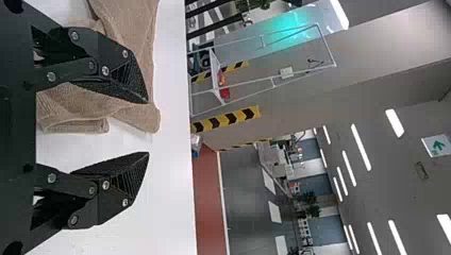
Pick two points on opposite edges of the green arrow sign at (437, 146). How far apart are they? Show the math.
True size ≈ 21.7 cm
Endpoints: (435, 135), (439, 155)
Size in the image = √((439 - 435)² + (155 - 135)²) = 20 px
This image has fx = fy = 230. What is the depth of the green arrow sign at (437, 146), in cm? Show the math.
Depth = focal length · true size / size in the image = 230 · 21.7 / 20 = 249.6 cm
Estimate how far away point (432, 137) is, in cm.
252.2
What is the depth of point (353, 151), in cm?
686.3
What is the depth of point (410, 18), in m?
2.141
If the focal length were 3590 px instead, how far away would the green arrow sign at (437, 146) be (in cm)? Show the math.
Depth = focal length · true size / size in the image = 3590 · 21.7 / 20 = 3895.2 cm
